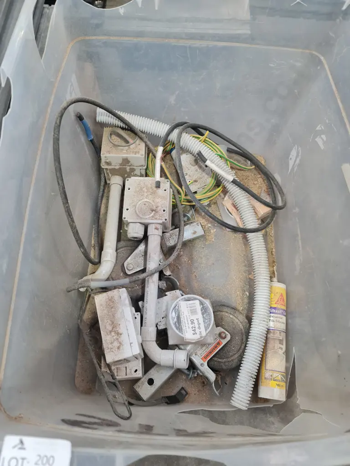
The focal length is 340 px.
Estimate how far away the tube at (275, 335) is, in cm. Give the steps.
Opposite edges: (272, 281), (271, 400)
Physical size ≈ 23.8 cm
Size in the image = sqrt((272 - 271)^2 + (400 - 281)^2) = 119 px
Depth = focal length * physical size / size in the image = 340 * 23.8 / 119 = 68.0 cm
